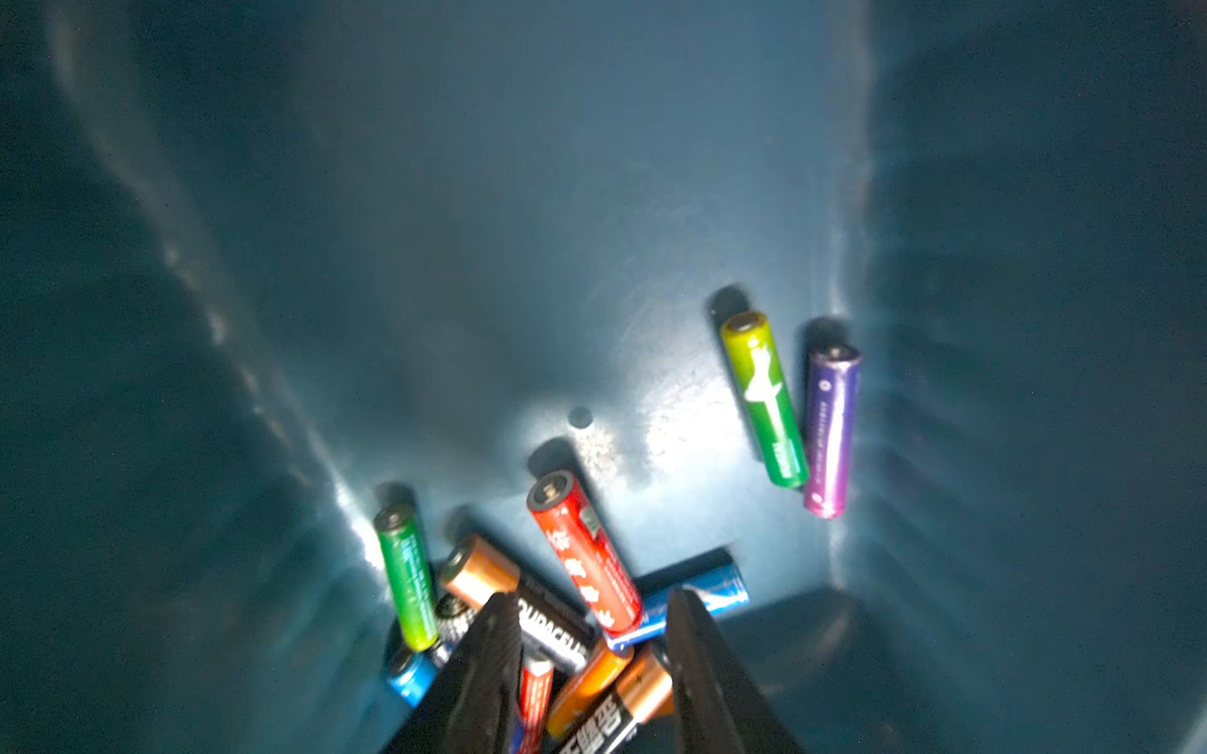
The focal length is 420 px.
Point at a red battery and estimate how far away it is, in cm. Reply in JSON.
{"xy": [559, 504], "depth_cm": 10.2}
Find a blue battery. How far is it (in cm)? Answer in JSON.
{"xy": [718, 585], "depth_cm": 12.3}
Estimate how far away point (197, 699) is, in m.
0.074
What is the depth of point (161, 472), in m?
0.074
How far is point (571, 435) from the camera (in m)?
0.108
